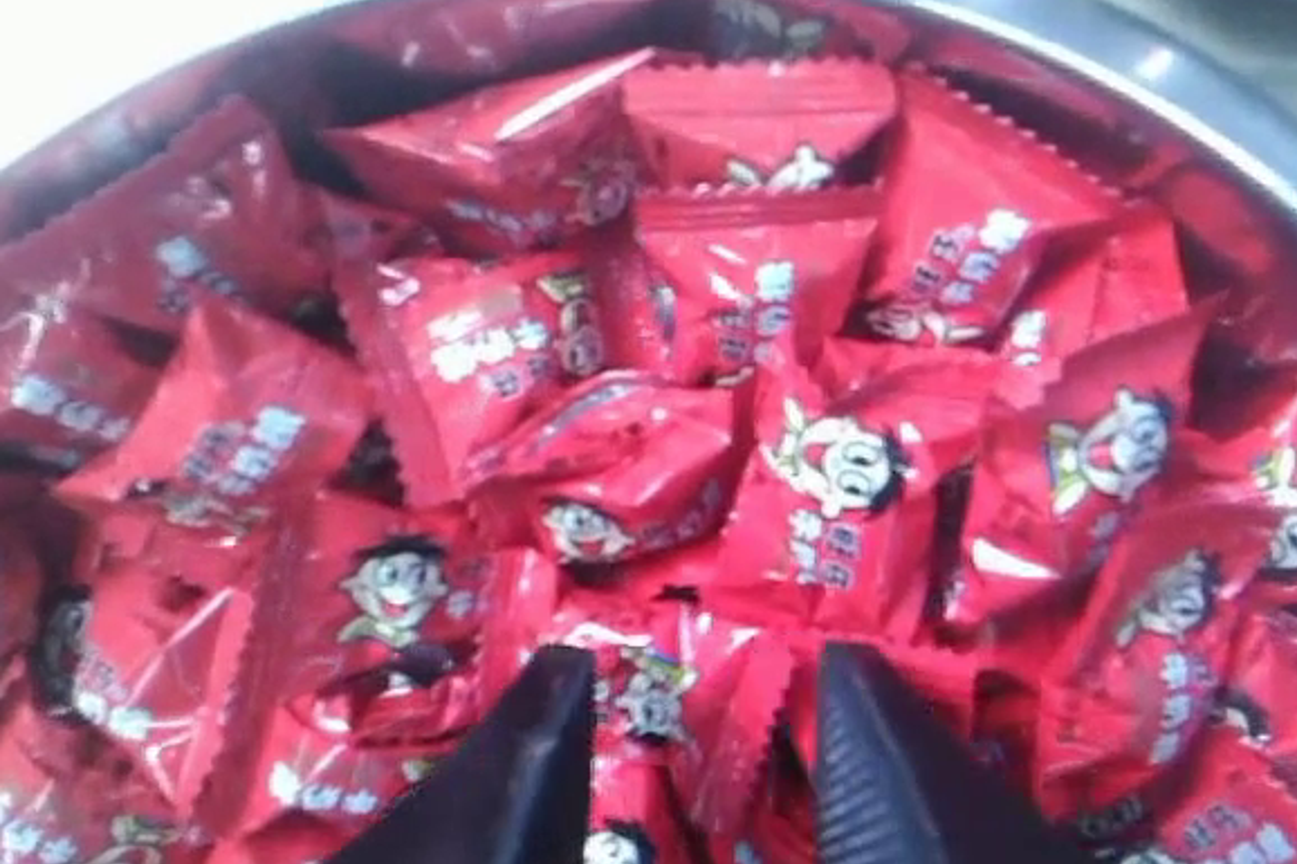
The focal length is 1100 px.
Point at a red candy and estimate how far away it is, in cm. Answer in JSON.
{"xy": [746, 124], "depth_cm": 12.3}
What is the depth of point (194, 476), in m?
0.123
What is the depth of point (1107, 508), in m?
0.118
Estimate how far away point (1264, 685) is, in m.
0.138
